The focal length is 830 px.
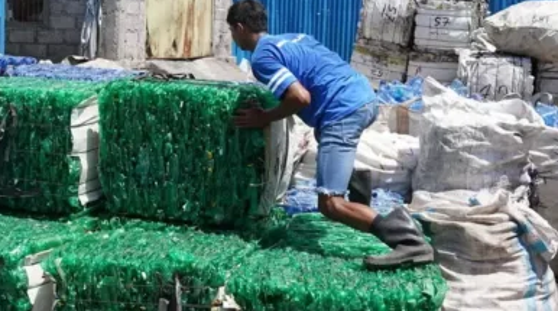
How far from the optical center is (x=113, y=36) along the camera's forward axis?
951 centimetres

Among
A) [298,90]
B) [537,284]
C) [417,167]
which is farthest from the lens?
[417,167]

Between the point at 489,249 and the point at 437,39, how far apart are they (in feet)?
19.6

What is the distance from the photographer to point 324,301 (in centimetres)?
321

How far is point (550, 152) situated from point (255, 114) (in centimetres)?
238

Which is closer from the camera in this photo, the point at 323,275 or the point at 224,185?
the point at 323,275

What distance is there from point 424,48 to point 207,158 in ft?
22.1

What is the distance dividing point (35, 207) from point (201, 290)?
1.25 meters

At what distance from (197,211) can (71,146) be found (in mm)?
702

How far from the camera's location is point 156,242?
12.3 feet

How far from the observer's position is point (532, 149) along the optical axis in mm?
5484

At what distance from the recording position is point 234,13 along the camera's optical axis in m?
4.20

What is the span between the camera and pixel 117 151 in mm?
4076

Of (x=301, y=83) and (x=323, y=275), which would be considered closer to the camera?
(x=323, y=275)

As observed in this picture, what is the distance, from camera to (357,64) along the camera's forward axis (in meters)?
11.1

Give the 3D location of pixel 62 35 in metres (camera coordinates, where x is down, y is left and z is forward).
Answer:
(-1.43, 2.58, 9.70)

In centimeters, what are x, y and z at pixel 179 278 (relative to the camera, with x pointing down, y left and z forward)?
(50, 40, 339)

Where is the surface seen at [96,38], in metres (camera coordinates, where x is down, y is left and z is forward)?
(-1.37, 2.13, 9.53)

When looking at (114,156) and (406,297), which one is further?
(114,156)

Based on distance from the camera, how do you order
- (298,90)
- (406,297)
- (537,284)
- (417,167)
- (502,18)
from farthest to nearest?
(502,18) > (417,167) > (537,284) > (298,90) > (406,297)

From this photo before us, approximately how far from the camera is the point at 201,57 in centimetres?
1192

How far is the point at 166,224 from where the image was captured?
4.11 meters

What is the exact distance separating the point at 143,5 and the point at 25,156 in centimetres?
623
